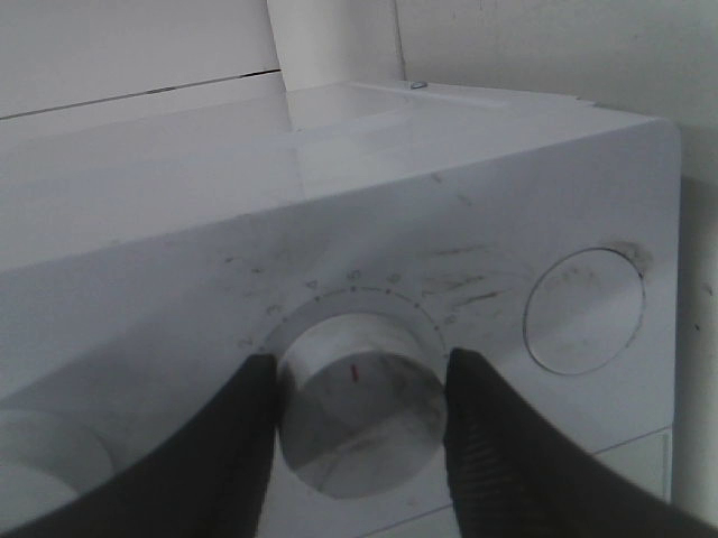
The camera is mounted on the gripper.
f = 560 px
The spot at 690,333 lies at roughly 17.8 cm from the camera.
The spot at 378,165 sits 13.6 cm from the camera.
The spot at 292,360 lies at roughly 11.9 cm from the camera.
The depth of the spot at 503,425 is 8.7 cm.
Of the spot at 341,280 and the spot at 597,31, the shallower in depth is the spot at 341,280.
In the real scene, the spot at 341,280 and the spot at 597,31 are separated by 12.9 cm, point to point.
